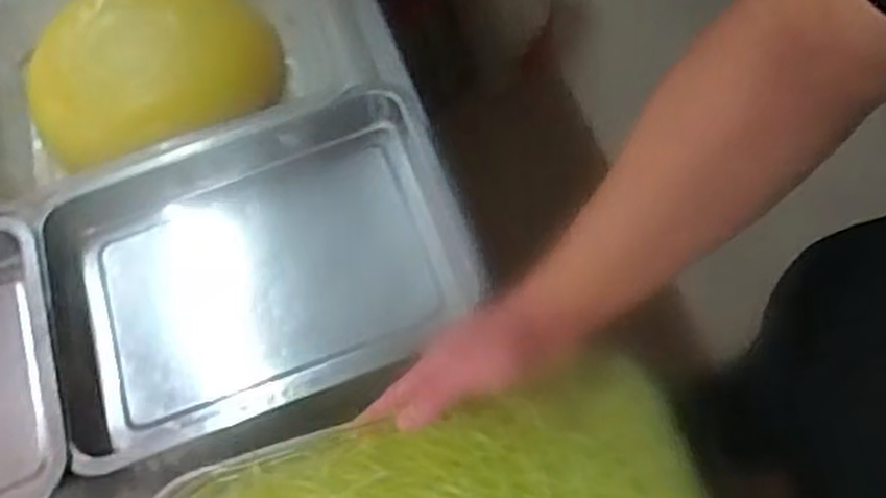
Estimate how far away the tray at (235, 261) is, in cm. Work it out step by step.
Edge pixels: (55, 357), (459, 201)
True span ≈ 37.9 cm
Apparent span = √((459 - 55)² + (357 - 201)²) = 433 px
Focal length ≈ 790 px
Distance from the camera = focal length × true span / apparent span = 790 × 37.9 / 433 = 69.1 cm
